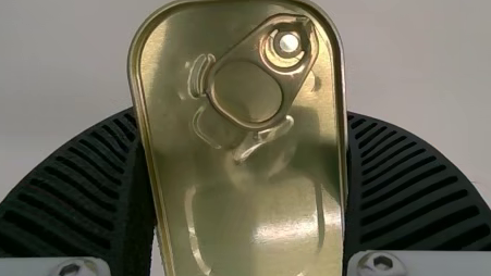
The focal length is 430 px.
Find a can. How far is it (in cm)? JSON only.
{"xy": [236, 80], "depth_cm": 10.8}
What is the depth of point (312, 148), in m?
0.11
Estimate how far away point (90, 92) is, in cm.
29.7
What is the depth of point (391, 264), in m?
0.07
